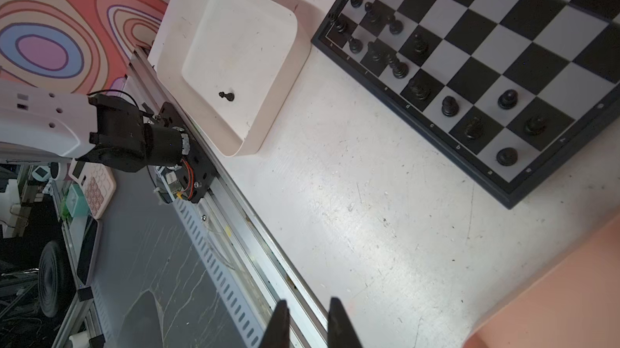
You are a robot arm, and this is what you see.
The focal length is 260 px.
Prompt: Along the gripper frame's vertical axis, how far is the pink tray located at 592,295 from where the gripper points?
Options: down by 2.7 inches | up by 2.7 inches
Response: down by 2.7 inches

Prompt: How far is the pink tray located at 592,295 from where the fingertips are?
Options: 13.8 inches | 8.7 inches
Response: 8.7 inches

